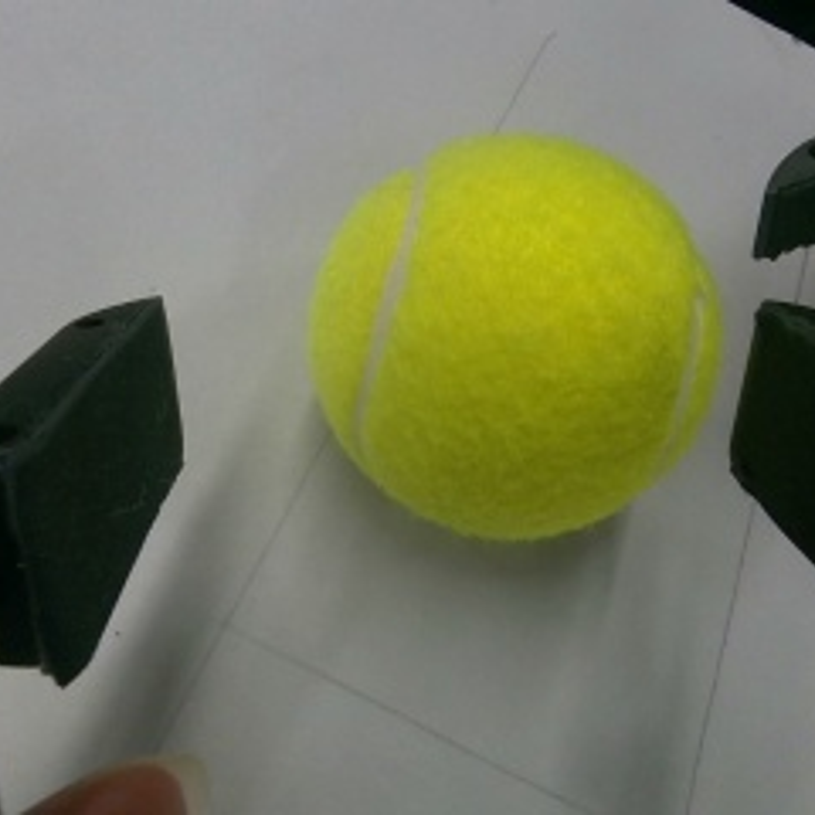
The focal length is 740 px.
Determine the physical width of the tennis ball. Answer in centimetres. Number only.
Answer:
6.0
